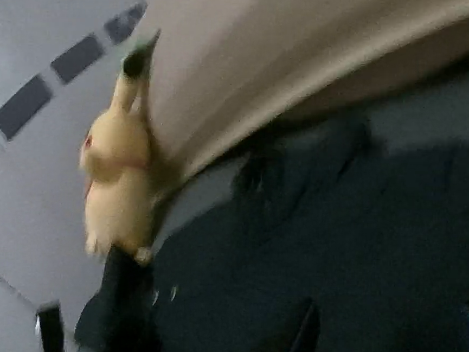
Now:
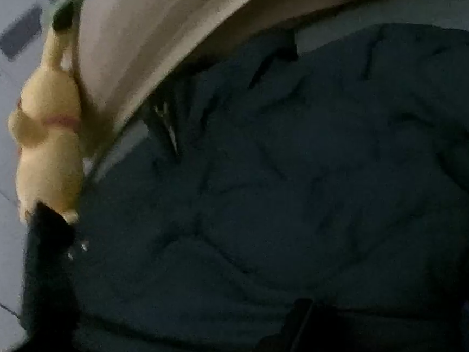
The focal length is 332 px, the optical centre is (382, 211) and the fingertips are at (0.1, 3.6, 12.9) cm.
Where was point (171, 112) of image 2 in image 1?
[265, 189]
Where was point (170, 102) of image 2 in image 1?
[264, 180]
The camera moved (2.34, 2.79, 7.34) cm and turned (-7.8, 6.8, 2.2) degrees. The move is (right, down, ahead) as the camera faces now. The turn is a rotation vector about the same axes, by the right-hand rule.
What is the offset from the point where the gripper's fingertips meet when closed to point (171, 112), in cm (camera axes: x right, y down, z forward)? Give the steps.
In image 1: (265, 189)
Lens distortion: too large to triangulate
Depth by eye: about 24.8 cm
Right of the camera: about -19.3 cm
Down from the camera: about -9.0 cm
From the fingertips = (right, down, depth) - fingertips = (-19.3, -9.0, 24.8) - (0.1, 3.6, 12.9) = (-19.4, -12.6, 11.9) cm
Between the fingers? no
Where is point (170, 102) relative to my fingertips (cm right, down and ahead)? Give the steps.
In image 1: (264, 180)
Lens distortion: too large to triangulate
Depth by eye: about 24.8 cm
Right of the camera: about -19.5 cm
Down from the camera: about -10.0 cm
From the fingertips = (right, down, depth) - fingertips = (-19.5, -10.0, 24.8) - (0.1, 3.6, 12.9) = (-19.6, -13.6, 11.9) cm
Between the fingers? no
